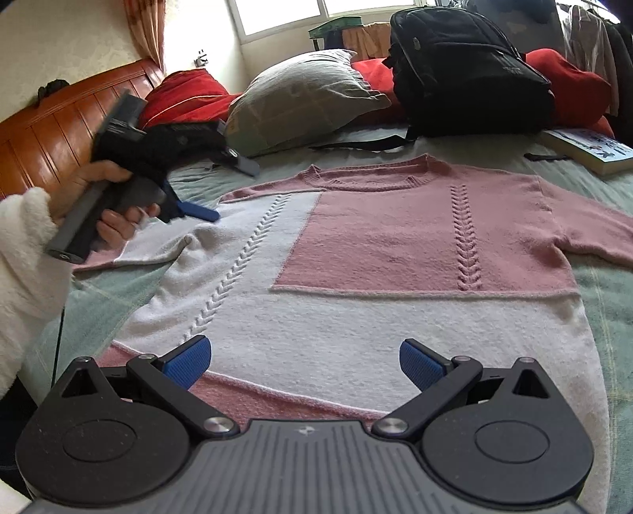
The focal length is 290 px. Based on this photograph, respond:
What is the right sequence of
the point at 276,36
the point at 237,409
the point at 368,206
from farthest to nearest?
the point at 276,36, the point at 368,206, the point at 237,409

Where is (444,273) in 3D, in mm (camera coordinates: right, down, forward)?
(118, 1, 232)

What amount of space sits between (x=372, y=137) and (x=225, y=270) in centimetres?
44.6

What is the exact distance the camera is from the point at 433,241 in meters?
0.265

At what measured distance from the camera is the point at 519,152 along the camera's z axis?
1.322ft

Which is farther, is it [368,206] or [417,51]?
[417,51]

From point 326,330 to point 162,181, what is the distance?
0.214 meters

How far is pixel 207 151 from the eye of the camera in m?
0.250

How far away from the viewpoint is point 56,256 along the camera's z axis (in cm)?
18.7

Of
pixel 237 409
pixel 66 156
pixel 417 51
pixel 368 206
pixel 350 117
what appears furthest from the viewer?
pixel 66 156

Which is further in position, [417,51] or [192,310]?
[417,51]

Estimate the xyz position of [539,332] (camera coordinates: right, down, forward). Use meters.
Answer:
(0.168, 0.044, 0.161)

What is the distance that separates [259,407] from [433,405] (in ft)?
0.486

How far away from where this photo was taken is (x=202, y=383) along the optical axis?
205 mm

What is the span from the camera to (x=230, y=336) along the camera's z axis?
0.238 m

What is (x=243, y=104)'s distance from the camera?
0.695 m

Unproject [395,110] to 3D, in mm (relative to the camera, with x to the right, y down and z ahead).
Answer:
(203, -367, 582)

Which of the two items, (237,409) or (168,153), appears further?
(168,153)

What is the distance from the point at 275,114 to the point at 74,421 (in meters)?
0.716

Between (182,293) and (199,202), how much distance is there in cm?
28.0

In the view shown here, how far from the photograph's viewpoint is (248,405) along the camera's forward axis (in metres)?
0.185

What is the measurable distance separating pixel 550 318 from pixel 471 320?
0.226ft

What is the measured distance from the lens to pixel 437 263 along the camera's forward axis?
0.242m
